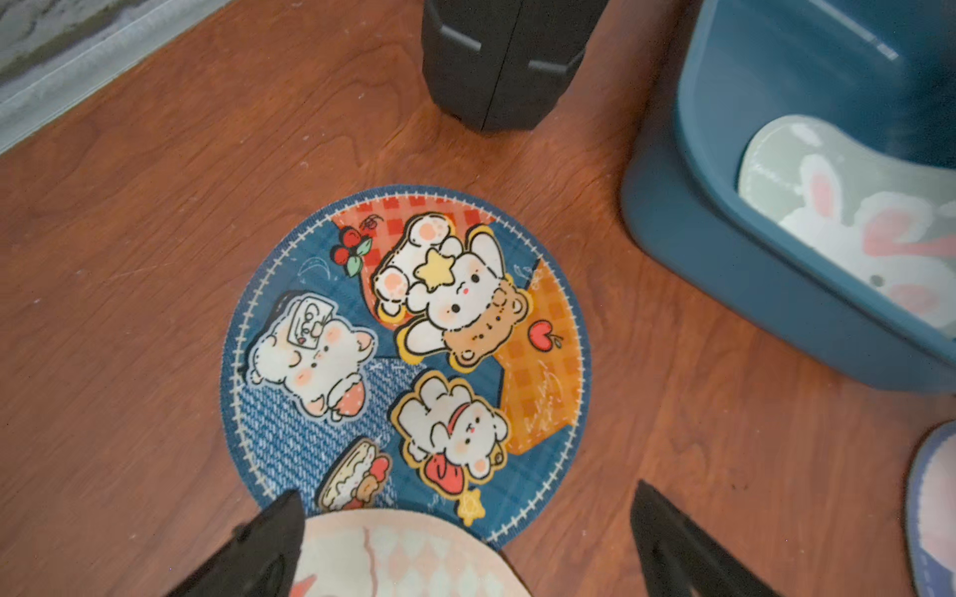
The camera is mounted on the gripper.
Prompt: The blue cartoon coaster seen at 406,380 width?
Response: 18.4cm

